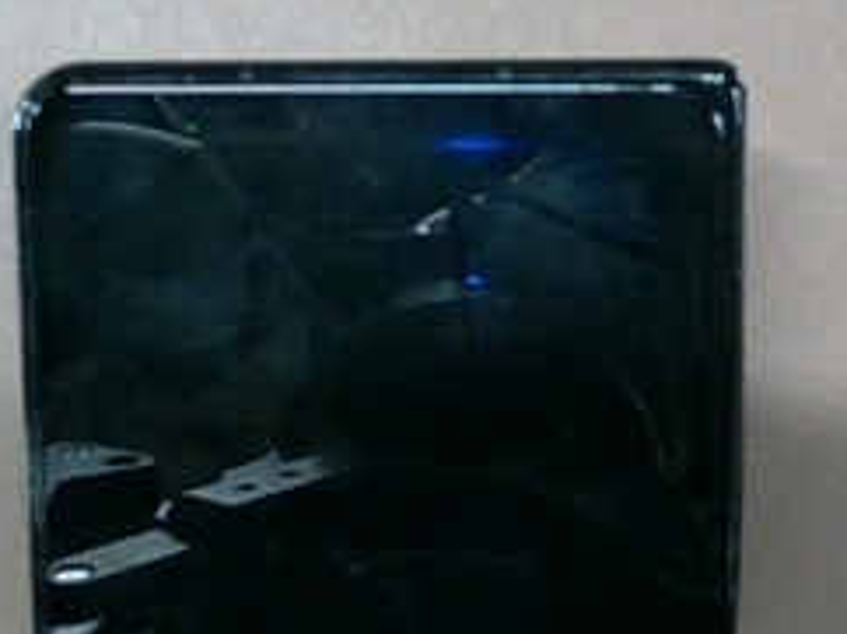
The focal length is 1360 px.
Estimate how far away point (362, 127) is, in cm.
12.5
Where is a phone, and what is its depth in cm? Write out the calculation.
Position in the image: (386, 327)
Edges: (33, 544), (736, 544)
Span in pixels = 736 − 33 = 703 px
Real span ≈ 6.7 cm
Distance = focal length × real span / span in pixels = 1360 × 6.7 / 703 = 13.0 cm
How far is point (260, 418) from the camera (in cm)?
12.8
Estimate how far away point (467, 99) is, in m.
0.124
